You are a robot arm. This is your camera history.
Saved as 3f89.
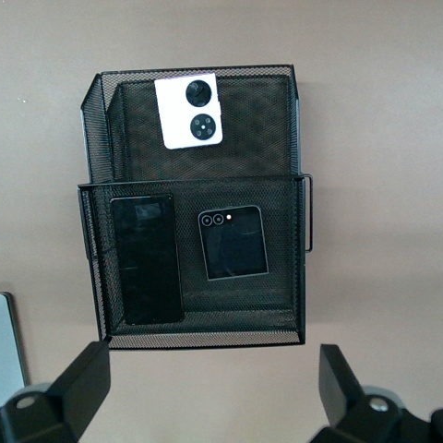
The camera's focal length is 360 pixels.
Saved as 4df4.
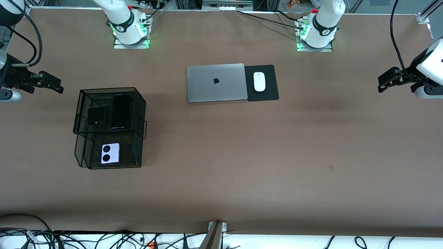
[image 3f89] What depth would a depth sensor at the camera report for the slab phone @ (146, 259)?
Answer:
Roughly 16.6 in from the viewpoint.
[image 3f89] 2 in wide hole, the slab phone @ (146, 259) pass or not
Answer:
no
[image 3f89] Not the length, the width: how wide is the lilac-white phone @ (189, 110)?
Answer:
Approximately 2.9 in.
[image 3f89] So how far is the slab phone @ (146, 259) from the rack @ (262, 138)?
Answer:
The distance is about 9.5 in.
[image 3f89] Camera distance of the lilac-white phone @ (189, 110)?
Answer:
Roughly 17.1 in from the viewpoint.
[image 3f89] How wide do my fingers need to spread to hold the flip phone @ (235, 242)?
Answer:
That'd be about 2.7 in.
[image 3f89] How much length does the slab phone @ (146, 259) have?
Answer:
I'd say 6.2 in.
